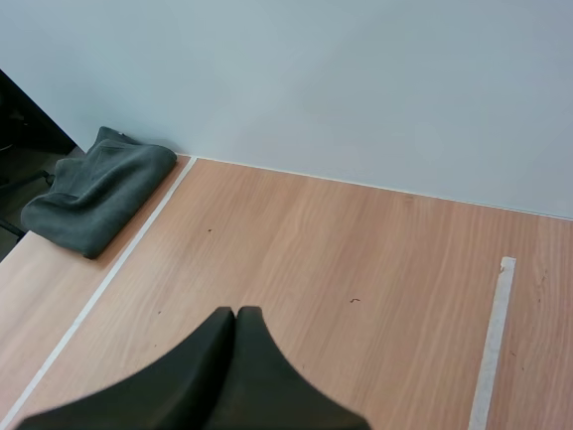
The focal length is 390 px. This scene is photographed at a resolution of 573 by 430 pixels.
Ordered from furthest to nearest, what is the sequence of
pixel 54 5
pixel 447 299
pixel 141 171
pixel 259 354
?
pixel 141 171
pixel 54 5
pixel 447 299
pixel 259 354

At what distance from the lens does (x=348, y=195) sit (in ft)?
1.58

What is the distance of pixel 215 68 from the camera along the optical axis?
41.7 centimetres

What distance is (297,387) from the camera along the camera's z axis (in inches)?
2.69

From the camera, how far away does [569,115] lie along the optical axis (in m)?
0.30

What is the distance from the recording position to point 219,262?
18.63 inches

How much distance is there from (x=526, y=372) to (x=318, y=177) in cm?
30.9

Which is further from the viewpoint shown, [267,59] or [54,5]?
[54,5]

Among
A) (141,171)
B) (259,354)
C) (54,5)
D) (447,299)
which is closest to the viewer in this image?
(259,354)

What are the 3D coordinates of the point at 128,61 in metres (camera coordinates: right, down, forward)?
(-0.195, -0.191, 0.472)

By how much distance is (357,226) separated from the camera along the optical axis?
452 mm

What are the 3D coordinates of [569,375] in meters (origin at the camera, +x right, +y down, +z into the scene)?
(0.228, 0.130, 0.310)

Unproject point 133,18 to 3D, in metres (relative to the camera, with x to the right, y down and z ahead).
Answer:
(-0.163, -0.209, 0.406)

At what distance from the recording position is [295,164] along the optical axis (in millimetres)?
510

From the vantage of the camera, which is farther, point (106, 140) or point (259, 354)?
point (106, 140)

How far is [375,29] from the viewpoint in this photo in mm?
303

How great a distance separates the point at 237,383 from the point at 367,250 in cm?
37.3

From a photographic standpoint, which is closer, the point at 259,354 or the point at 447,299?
the point at 259,354

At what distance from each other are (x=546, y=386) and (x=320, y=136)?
315 mm

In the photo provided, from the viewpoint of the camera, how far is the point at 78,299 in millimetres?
496

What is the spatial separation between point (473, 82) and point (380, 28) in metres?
0.09

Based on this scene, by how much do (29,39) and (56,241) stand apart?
0.934 feet

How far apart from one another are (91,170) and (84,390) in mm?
346
